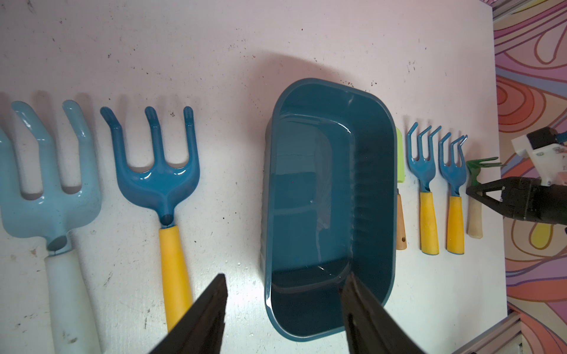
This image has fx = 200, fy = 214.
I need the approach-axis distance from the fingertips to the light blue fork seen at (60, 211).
7.3 centimeters.
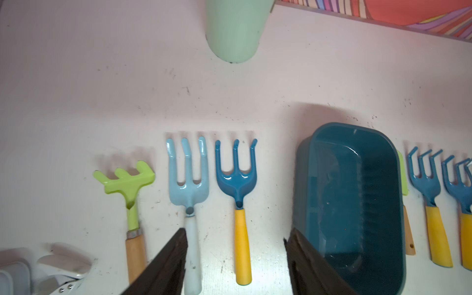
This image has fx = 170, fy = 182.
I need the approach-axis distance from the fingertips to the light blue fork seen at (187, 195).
14.0 centimeters.
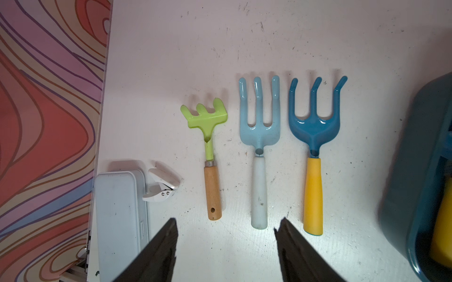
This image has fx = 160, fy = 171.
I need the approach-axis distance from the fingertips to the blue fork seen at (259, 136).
16.4 centimeters.
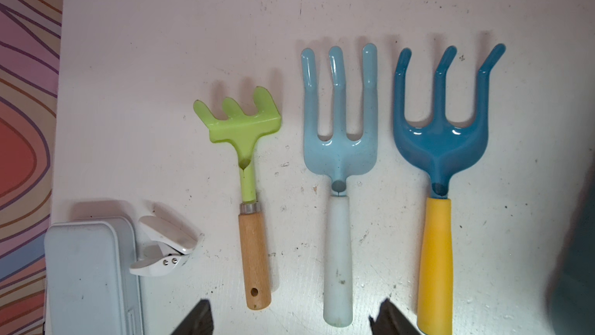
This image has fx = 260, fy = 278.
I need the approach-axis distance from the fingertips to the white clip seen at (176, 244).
12.6 centimeters.
